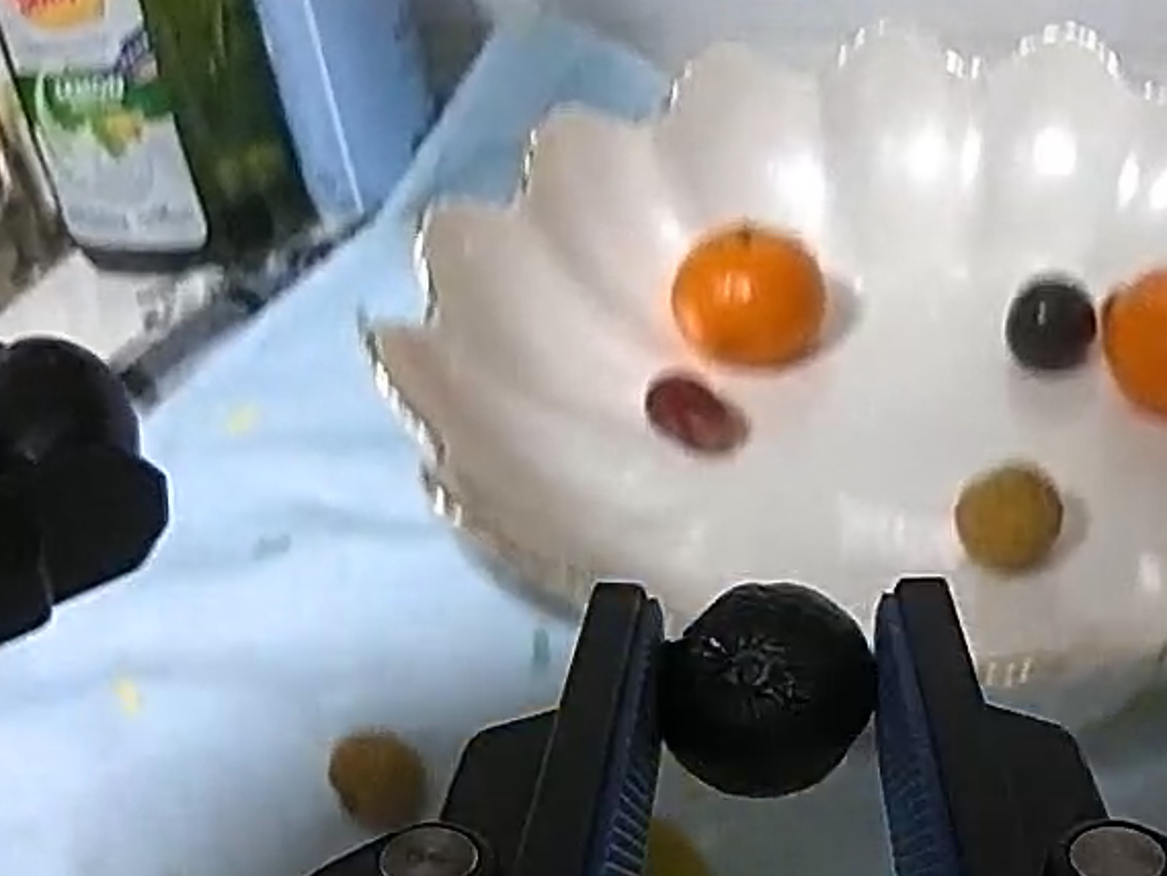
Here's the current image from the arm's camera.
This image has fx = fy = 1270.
Should a centred tool travel away from or towards the right side of the frame to grab the small dark round fruit at column 766, row 692?
Towards
Moving sideways at a steady speed, the small dark round fruit at column 766, row 692 would exit the picture slowest by heading which way, left or right?
Left
Would the dark reddish fruit at column 686, row 405 need a longer hook than the small dark round fruit at column 766, row 692 to pull it in to the camera?
Yes
Assuming they are the same real size, which would fill more of this camera's frame, the small dark round fruit at column 766, row 692 or the dark reddish fruit at column 686, row 405?
The small dark round fruit
